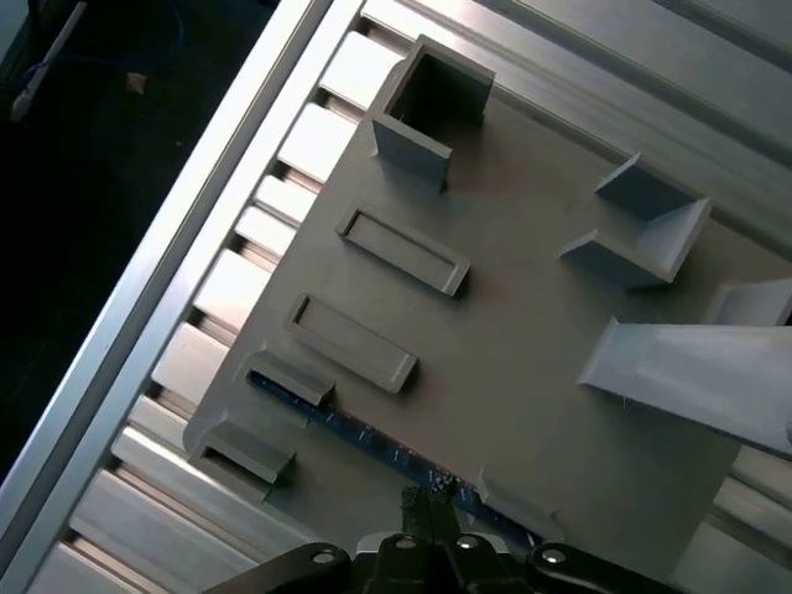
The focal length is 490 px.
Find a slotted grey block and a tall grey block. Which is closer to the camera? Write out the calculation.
Slotted grey block: pixel (441, 87), depth ≈ 20.1 cm
Tall grey block: pixel (719, 376), depth ≈ 12.5 cm
Comparison: 12.5 < 20.1
Answer: tall grey block
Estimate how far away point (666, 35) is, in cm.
22.4
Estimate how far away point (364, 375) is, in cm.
20.7
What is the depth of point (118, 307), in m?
0.228
